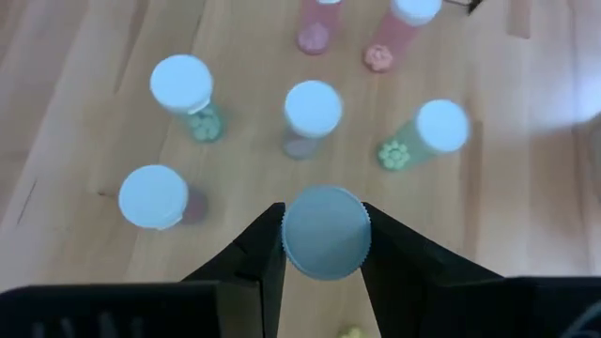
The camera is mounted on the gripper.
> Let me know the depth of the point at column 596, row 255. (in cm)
25.0 centimetres
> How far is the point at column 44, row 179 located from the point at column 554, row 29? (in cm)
46.5 centimetres
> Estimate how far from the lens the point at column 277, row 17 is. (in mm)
217 millimetres
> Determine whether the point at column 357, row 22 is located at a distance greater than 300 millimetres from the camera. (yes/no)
no
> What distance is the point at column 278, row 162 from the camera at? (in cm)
19.4 centimetres
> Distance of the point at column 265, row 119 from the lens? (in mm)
199 millimetres
